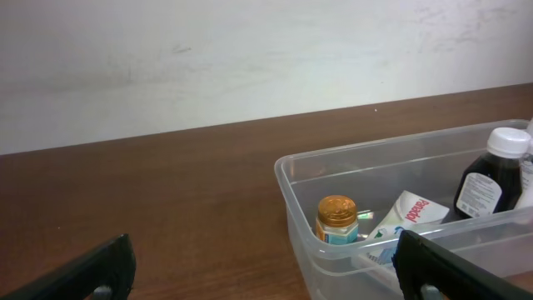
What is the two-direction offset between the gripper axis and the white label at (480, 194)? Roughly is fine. 237 mm right, then 103 mm down
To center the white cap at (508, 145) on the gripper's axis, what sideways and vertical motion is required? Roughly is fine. 239 mm right, then 40 mm down
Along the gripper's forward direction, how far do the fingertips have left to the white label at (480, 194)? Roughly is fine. about 176 mm
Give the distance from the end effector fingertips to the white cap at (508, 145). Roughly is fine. about 296 mm
